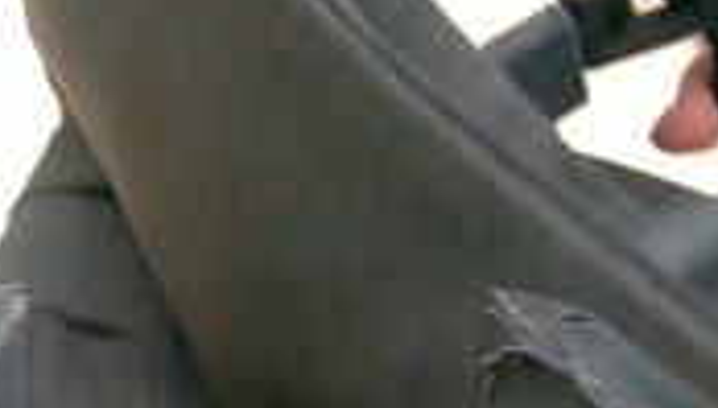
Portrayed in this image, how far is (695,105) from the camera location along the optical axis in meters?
0.207

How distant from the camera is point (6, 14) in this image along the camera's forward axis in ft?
1.007

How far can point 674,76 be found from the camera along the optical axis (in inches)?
14.87

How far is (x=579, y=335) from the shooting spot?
95 millimetres
